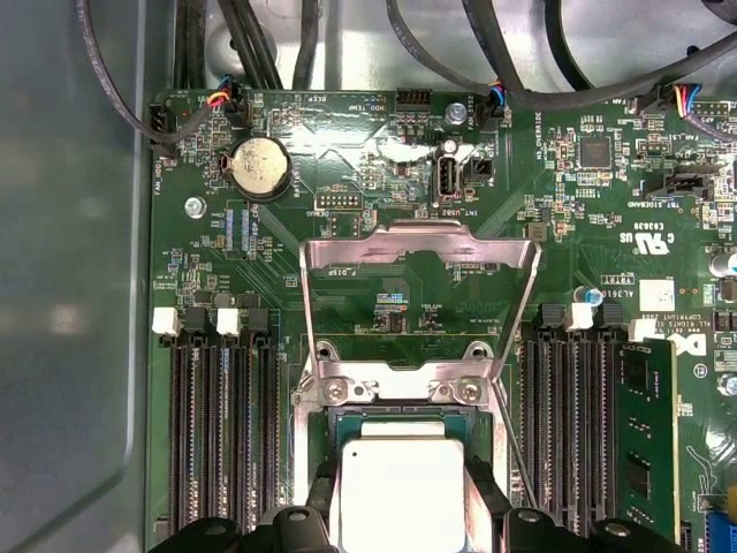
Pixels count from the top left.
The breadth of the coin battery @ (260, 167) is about 2 centimeters.
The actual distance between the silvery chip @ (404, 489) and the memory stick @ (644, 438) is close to 8 centimeters.
